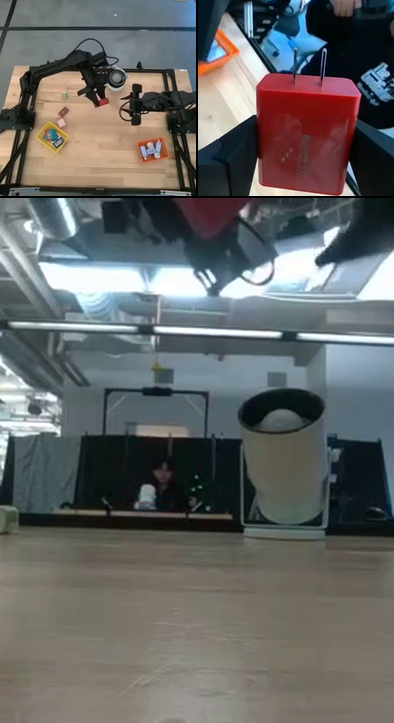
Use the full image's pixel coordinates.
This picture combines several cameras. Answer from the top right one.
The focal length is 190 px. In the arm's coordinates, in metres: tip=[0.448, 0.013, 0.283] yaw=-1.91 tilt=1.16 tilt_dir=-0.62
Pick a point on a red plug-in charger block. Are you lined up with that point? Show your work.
Red plug-in charger block: pixel (306, 133)
Going straight down, the gripper lands at: (300, 124)
Error right in the image ≈ -0.007 m (measured in the arm's xy plane; from this camera angle, the point appears right of the landing spot)
Error up in the image ≈ -0.014 m
Image right, in the arm's axes = (cos(yaw), sin(yaw)) = (cos(-1.91), sin(-1.91)) = (-0.333, -0.943)
Image up, in the arm's axes = (-sin(yaw), cos(yaw)) = (0.943, -0.333)
Move = error right × image right + error up × image up = -0.007 × (-0.333, -0.943) + (-0.014) × (0.943, -0.333) = (-0.011, 0.011) m
Target = tip + move = (0.448, 0.013) + (-0.011, 0.011) = (0.437, 0.024) m
Distance to move = √((-0.011)² + 0.011²) = 0.016 m
Lined up (within 0.02 m)? 0.016 < 0.02, so yes
